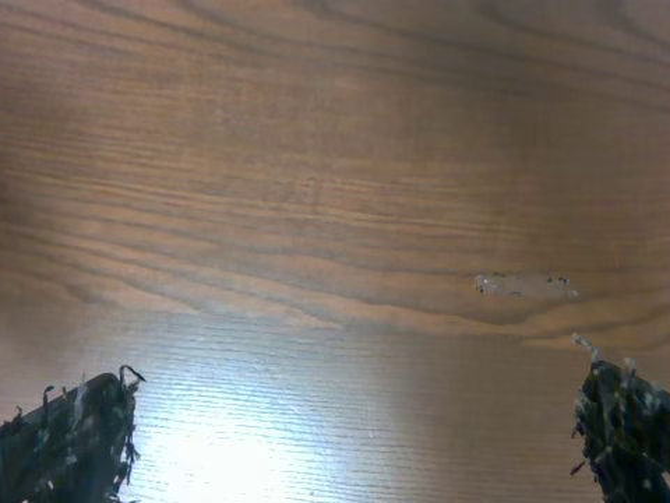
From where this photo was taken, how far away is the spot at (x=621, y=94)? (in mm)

346 millimeters

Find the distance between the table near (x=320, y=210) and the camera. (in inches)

13.6 inches

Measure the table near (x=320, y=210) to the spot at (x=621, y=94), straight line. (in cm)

25.2 centimeters

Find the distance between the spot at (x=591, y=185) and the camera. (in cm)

34.7 centimeters

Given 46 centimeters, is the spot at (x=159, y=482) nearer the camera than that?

yep

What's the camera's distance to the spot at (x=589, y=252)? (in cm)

34.8 centimeters

